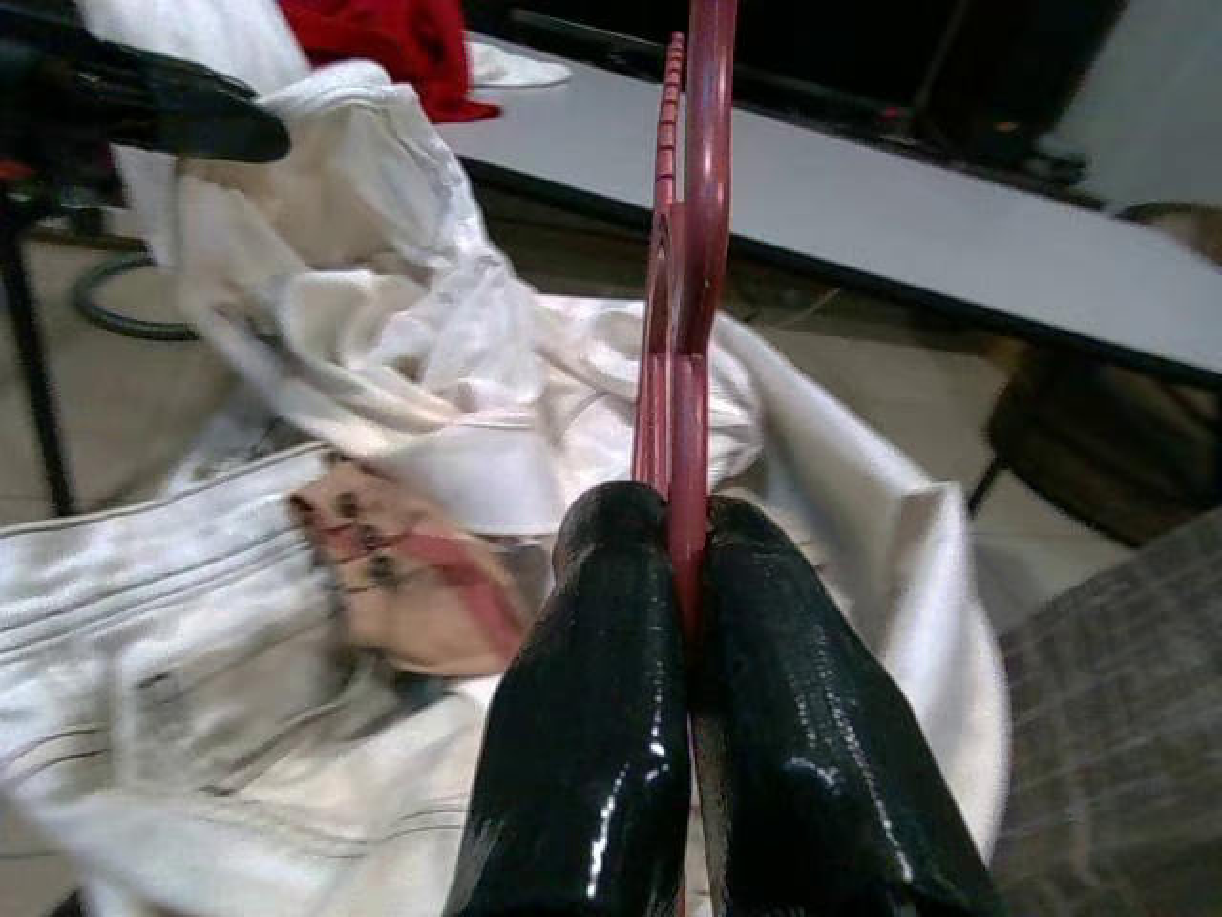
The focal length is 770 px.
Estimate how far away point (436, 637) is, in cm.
28.4
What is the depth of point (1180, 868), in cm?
30.4
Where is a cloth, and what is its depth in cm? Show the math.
Position in the image: (430, 600)
Edges: (352, 642), (446, 520)
Size in pixels = sqrt((446 - 352)**2 + (642 - 520)**2) = 154 px
Actual size ~ 5.6 cm
Depth = focal length * actual size / size in pixels = 770 * 5.6 / 154 = 28.0 cm
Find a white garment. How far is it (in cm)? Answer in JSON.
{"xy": [499, 67], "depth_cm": 103.6}
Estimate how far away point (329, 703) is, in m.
0.279
